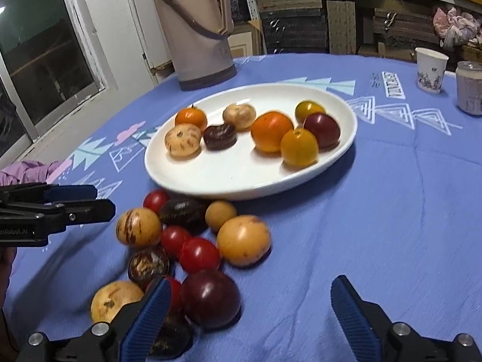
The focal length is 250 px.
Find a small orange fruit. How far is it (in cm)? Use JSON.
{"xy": [299, 147], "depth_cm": 21.8}
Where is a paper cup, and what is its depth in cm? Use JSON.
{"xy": [431, 62], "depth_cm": 30.0}
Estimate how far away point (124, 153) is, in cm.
37.8
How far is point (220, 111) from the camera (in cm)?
36.0
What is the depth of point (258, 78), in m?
0.498
